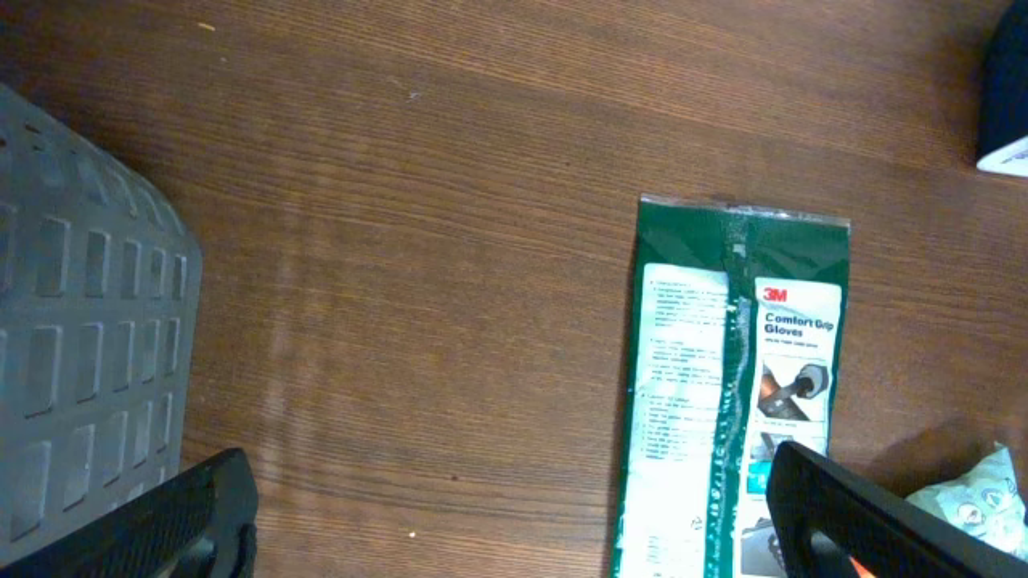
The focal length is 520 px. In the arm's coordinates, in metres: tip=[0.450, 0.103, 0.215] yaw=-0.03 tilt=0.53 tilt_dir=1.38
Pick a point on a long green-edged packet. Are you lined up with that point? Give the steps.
Long green-edged packet: pixel (741, 265)
Going straight down, the gripper lands at: (479, 370)
Offset right in the image: about 0.162 m
Offset up in the image: about 0.066 m
Image right, in the arm's axes = (cos(yaw), sin(yaw)) = (cos(-0.03), sin(-0.03)) = (1.000, -0.030)
Image up, in the arm's axes = (-sin(yaw), cos(yaw)) = (0.030, 1.000)
Move = offset right * image right + offset up * image up = 0.162 * (1.000, -0.030) + 0.066 * (0.030, 1.000) = (0.164, 0.061) m
Target = tip + move = (0.450, 0.103) + (0.164, 0.061) = (0.614, 0.164) m
Distance to move = sqrt(0.164^2 + 0.061^2) = 0.175 m
Lined up (within 0.02 m)? 0.175 >= 0.02, so no
